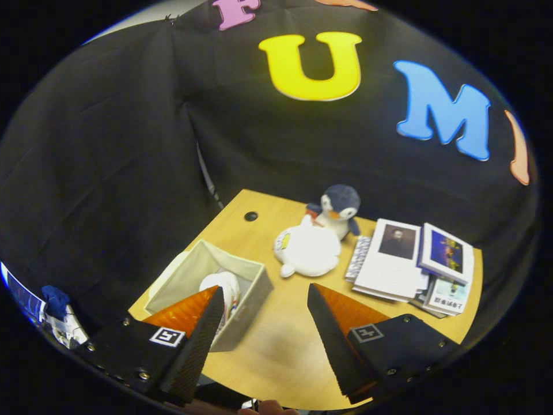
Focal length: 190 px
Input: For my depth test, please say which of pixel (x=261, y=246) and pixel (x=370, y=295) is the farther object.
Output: pixel (x=261, y=246)
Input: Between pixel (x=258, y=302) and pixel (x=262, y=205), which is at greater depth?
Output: pixel (x=262, y=205)
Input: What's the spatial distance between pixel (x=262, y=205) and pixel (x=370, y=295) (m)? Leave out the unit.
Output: 0.559
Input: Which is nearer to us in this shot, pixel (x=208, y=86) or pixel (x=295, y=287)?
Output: pixel (x=295, y=287)
